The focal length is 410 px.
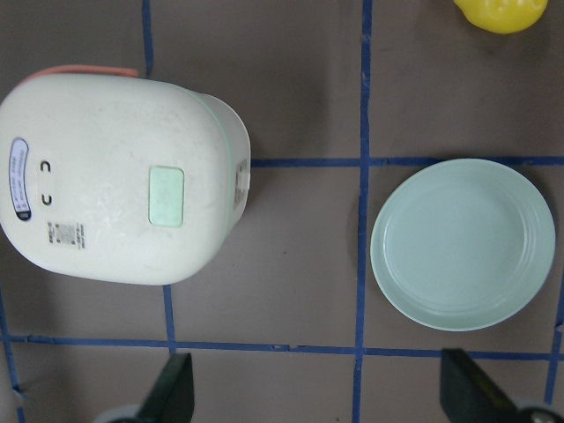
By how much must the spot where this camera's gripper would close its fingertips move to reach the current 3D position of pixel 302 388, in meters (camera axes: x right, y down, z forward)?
(0.010, 0.178, 0.381)

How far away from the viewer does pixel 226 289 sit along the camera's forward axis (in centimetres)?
51.8

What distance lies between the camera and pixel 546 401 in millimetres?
515

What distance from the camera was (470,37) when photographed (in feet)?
1.409

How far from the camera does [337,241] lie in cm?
49.2

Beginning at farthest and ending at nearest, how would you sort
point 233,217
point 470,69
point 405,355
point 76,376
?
point 76,376 > point 405,355 > point 470,69 > point 233,217

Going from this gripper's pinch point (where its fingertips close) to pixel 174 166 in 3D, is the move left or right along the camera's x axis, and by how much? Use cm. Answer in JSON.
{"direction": "left", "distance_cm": 9.4}

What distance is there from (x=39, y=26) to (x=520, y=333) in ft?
2.222

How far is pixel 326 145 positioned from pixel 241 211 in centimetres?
12.4

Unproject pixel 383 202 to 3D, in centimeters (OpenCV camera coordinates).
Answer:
(11.3, -0.8, 47.6)

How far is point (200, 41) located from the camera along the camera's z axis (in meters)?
0.454

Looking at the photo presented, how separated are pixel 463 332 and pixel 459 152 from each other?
22.4 centimetres

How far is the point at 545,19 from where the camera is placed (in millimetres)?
419

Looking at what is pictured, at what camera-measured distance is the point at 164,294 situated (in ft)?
1.730

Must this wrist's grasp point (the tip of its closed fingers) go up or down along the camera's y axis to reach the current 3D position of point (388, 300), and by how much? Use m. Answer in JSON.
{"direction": "down", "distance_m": 0.053}

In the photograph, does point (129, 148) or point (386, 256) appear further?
point (386, 256)

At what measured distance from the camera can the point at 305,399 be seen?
54.4cm

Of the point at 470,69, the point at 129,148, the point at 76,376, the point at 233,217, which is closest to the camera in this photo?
the point at 129,148

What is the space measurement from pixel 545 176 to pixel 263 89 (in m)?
0.331

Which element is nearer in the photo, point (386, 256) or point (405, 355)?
point (386, 256)

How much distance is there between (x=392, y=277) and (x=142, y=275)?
0.288 metres

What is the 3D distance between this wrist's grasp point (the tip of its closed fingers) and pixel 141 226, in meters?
0.199

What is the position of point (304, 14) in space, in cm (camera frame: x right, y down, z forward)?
(1.8, -20.9, 43.8)

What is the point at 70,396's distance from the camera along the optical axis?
0.576 metres

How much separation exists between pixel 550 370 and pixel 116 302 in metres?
0.559

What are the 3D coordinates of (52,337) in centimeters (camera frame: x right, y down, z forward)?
(-32.2, 17.6, 55.6)

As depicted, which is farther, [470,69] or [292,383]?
[292,383]
